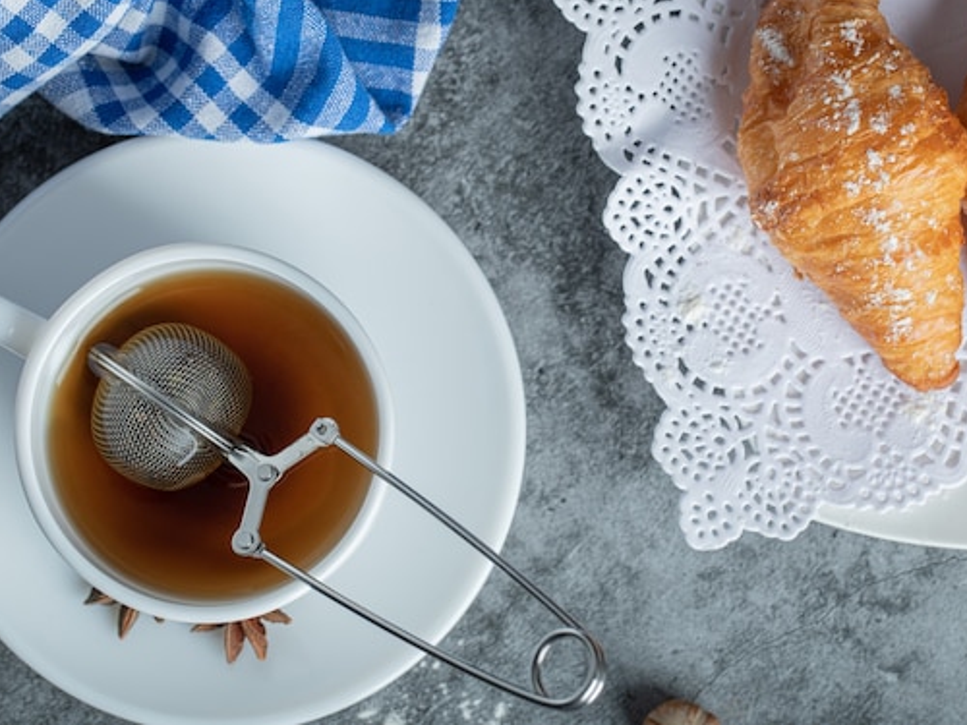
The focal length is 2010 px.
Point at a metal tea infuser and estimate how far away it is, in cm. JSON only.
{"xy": [202, 426], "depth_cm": 49.2}
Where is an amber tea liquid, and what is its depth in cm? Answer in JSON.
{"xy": [277, 416], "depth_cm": 52.5}
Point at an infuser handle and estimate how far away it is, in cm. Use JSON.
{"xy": [277, 561], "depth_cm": 47.8}
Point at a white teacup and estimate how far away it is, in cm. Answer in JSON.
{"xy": [68, 352], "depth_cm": 49.3}
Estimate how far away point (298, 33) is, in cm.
53.3
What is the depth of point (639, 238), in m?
0.55
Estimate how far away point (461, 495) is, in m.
0.54
